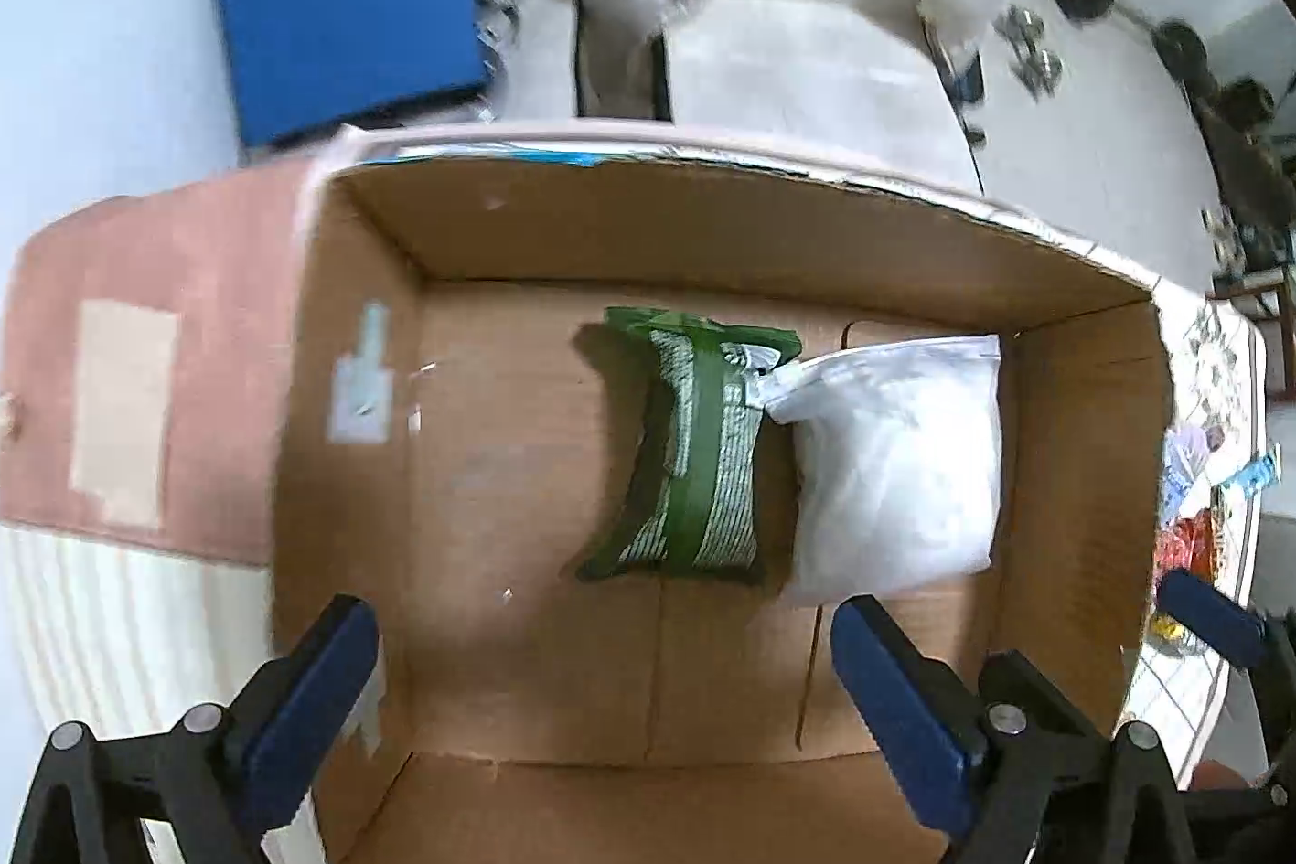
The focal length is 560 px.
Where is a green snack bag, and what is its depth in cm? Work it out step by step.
Location: (686, 518)
Edges: (677, 574), (704, 318)
Size in pixels = sqrt((704 - 677)**2 + (574 - 318)**2) = 257 px
Real size ~ 10.4 cm
Distance = focal length * real size / size in pixels = 560 * 10.4 / 257 = 22.7 cm
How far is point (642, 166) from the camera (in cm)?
14.2
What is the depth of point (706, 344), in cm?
21.0
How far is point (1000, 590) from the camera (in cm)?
25.0
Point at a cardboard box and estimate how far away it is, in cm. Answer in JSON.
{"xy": [401, 411], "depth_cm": 23.5}
